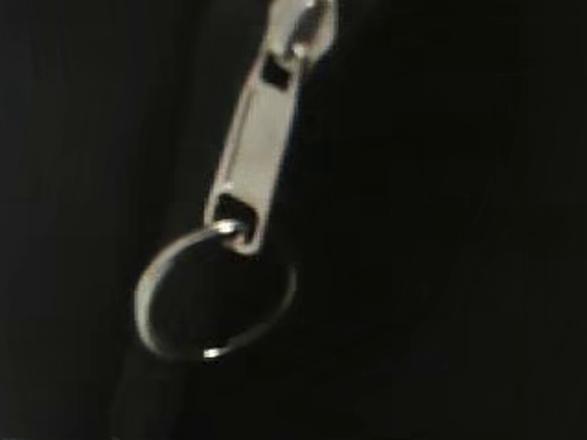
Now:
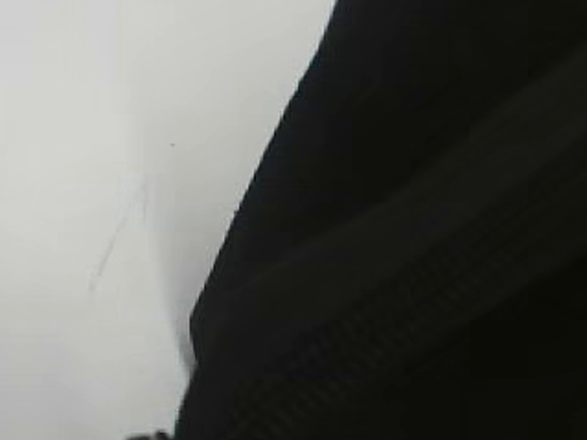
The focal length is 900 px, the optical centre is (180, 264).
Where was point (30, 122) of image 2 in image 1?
out of view
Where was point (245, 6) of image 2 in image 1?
out of view
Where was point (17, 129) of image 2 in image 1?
out of view
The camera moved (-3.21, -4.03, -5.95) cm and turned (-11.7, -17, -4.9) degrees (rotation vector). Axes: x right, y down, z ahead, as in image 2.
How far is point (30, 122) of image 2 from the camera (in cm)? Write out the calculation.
Match in image 1: out of view, so can't triangulate
Depth ≈ 36.1 cm
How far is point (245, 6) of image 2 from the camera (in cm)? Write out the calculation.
Match in image 1: out of view, so can't triangulate
Depth ≈ 40.6 cm
